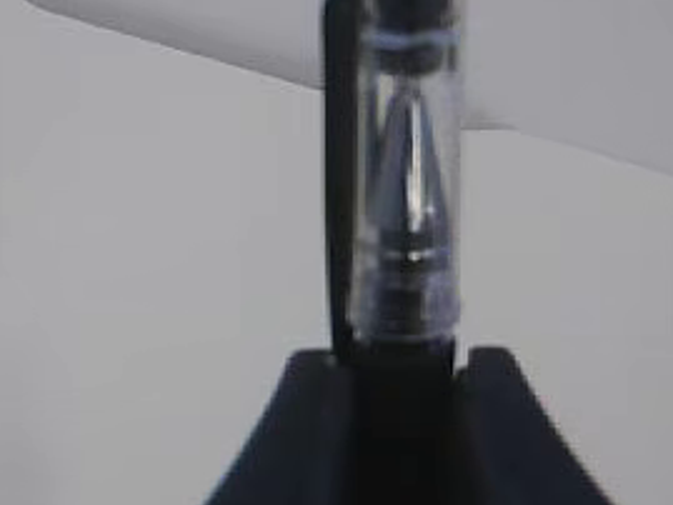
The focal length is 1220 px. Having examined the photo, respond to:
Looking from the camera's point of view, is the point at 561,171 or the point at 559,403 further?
the point at 561,171

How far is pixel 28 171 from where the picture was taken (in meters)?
0.77

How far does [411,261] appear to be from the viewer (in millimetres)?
112

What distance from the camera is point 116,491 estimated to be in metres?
0.61

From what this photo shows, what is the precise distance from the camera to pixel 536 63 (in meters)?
0.86

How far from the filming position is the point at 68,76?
84.9 centimetres

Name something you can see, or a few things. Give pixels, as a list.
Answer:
- clear-capped pen [406,178]

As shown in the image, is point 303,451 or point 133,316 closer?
point 303,451

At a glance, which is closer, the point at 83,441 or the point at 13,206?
the point at 83,441

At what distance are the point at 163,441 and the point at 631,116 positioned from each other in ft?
1.41

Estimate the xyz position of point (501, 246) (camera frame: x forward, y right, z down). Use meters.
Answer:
(0.807, 0.109, -0.004)

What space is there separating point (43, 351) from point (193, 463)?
104mm

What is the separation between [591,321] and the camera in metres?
0.77

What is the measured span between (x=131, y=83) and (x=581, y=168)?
1.085ft

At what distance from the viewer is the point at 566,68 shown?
33.85 inches

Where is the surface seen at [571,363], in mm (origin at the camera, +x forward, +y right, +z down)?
(736, 140, 66)

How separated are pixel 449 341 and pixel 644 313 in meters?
0.69

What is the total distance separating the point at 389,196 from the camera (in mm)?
110
